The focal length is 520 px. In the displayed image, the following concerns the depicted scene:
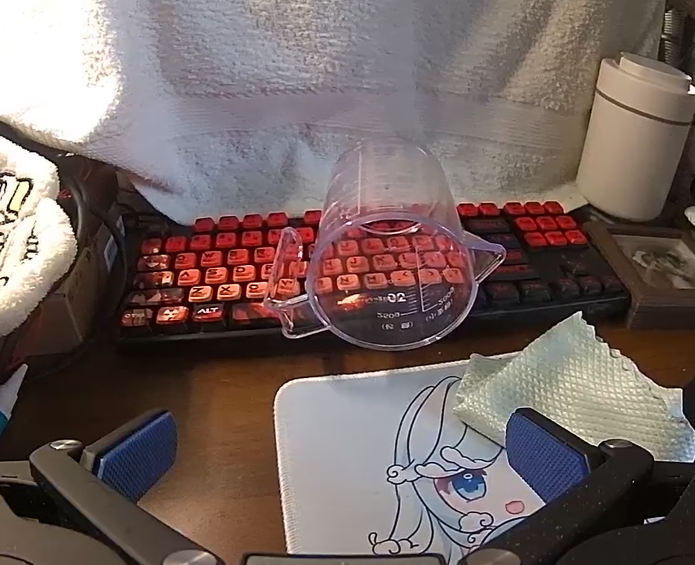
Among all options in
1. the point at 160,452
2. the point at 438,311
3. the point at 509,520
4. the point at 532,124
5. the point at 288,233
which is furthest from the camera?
the point at 532,124

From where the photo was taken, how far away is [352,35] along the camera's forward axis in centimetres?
34.3

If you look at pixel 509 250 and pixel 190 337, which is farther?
pixel 509 250

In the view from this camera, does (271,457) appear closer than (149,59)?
Yes

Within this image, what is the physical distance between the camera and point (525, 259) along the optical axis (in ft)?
1.169

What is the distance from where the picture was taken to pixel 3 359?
25.1cm

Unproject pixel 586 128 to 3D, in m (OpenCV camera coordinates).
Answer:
(0.226, -0.146, 0.434)

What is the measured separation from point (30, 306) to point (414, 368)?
0.705 ft

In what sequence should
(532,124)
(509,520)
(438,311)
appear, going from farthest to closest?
(532,124) > (438,311) > (509,520)

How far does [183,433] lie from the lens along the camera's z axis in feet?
0.867

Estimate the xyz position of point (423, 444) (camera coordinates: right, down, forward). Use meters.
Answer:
(0.040, 0.085, 0.259)

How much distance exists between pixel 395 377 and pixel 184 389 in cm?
12.5

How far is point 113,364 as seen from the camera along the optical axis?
0.301 meters

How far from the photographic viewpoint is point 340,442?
261 mm

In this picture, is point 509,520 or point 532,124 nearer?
point 509,520

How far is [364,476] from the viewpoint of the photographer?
9.60 inches

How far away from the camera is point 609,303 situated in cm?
33.0

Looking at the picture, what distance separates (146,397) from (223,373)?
0.049m

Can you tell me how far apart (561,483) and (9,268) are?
0.804ft

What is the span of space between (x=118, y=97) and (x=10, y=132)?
79 millimetres

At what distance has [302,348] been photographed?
318 mm

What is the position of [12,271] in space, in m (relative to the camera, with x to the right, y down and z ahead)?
(-0.162, -0.006, 0.210)

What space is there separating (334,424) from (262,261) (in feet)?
0.425
